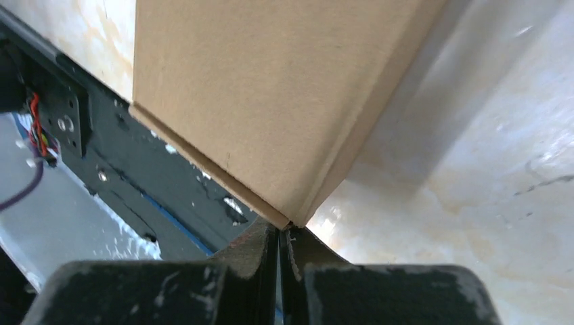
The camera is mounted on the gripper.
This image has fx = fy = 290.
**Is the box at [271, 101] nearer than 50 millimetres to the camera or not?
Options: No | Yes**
No

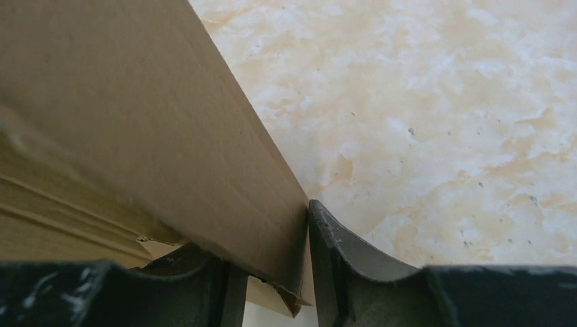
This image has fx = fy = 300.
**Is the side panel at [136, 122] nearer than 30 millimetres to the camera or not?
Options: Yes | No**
No

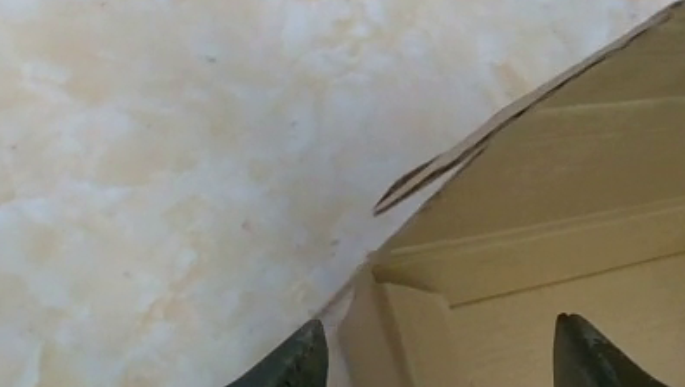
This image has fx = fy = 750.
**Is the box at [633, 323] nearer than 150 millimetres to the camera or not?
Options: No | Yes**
No

